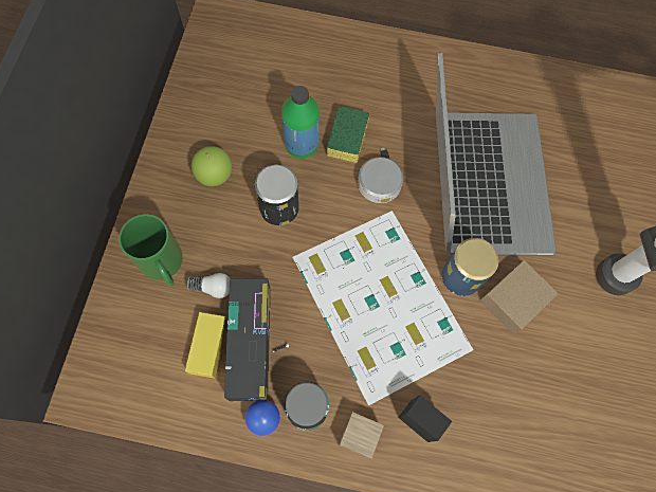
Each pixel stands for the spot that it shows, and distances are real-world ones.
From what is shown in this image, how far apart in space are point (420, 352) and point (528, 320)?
19.3 cm

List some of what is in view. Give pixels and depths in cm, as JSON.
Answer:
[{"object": "bottle", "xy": [301, 123], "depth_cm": 102.9}, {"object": "can", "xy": [470, 267], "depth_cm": 96.0}]

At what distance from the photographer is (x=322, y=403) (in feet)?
2.920

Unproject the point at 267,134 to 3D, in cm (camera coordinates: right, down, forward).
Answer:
(-12.1, -22.1, 116.0)

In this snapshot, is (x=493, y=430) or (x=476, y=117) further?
(x=476, y=117)

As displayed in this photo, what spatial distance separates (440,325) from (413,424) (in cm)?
19.1

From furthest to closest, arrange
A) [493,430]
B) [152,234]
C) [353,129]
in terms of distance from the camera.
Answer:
[353,129]
[152,234]
[493,430]

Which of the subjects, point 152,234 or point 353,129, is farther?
point 353,129

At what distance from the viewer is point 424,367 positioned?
1011 mm

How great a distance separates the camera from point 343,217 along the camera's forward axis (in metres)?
1.104

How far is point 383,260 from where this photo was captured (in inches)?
42.36

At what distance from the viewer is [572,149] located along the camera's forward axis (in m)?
1.167

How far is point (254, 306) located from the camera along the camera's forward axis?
3.191ft

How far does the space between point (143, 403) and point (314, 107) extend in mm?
587

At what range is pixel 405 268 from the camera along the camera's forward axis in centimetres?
107.2

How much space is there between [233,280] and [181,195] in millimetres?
232

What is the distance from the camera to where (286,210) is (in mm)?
1031

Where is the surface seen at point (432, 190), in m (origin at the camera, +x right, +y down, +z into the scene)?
(0.202, -0.107, 1.128)
